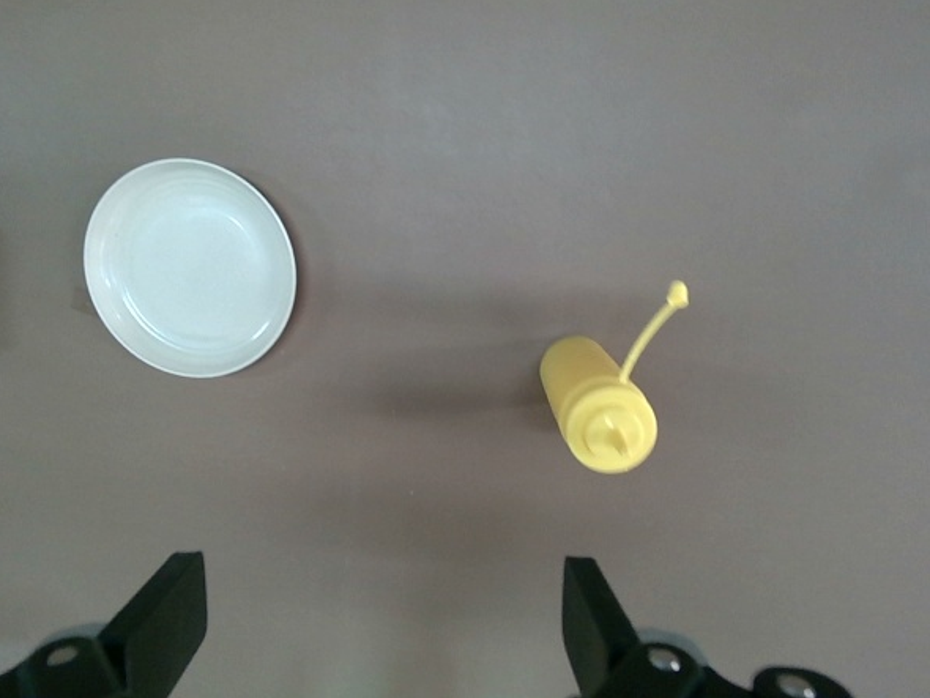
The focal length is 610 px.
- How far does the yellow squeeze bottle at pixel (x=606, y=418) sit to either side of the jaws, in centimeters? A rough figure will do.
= right 13
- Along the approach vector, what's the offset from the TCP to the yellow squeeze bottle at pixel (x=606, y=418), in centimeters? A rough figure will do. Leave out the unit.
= 24
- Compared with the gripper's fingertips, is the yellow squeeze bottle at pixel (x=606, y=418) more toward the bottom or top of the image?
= top
